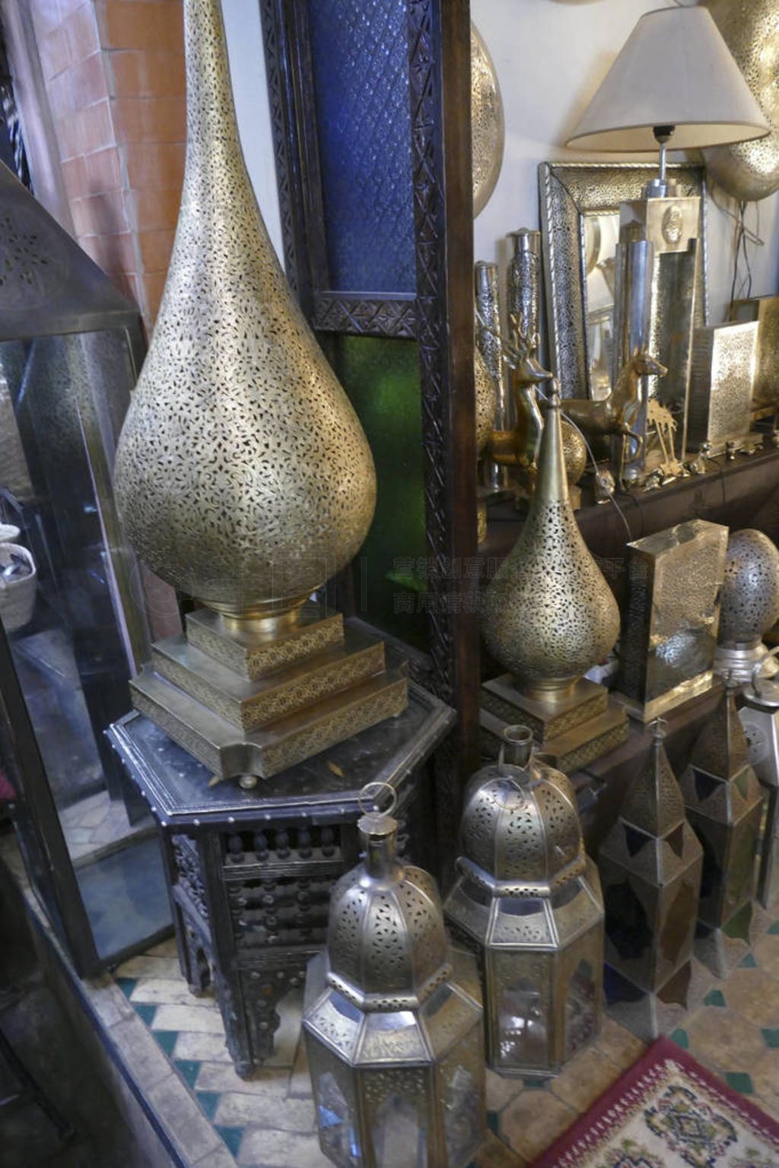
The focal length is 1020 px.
proximity winner the brass lamp base located at column 265, row 692 vs point column 532, row 195 ... The brass lamp base located at column 265, row 692
the carved wooden side table located at column 268, row 854 depth estimate ... 1.28m
sensor-to-smaller brass filigree lamp located at column 551, row 625 distance ... 1.42m
closer to camera (point column 599, row 203 vs point column 488, row 887) ... Point column 488, row 887
